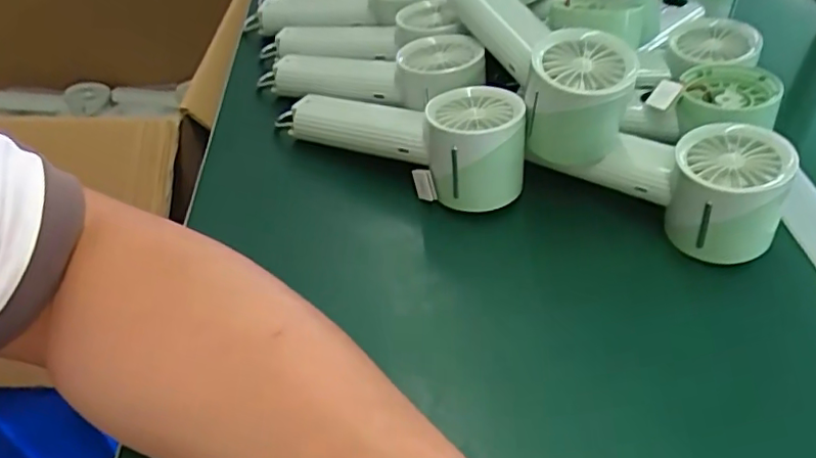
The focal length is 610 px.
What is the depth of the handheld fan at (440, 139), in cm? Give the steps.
Opposite edges: (290, 130), (526, 131)
Actual size ≈ 16.5 cm
Apparent size = sqrt((526 - 290)^2 + (131 - 130)^2) = 236 px
Distance from the camera = focal length * actual size / apparent size = 610 * 16.5 / 236 = 42.6 cm
